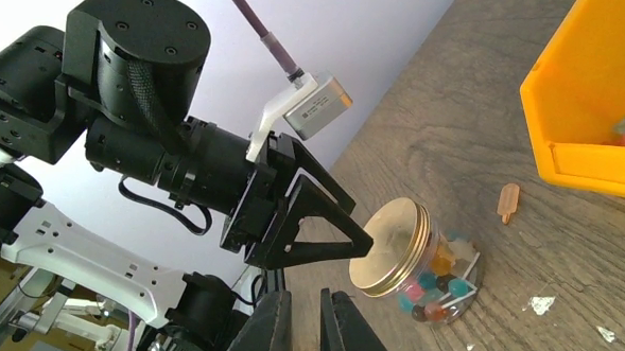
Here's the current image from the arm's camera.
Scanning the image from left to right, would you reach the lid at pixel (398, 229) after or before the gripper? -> After.
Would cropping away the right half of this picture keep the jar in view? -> No.
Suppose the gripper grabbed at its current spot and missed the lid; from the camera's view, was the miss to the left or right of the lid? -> Left.
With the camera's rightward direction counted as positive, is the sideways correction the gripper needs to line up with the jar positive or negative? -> Positive.
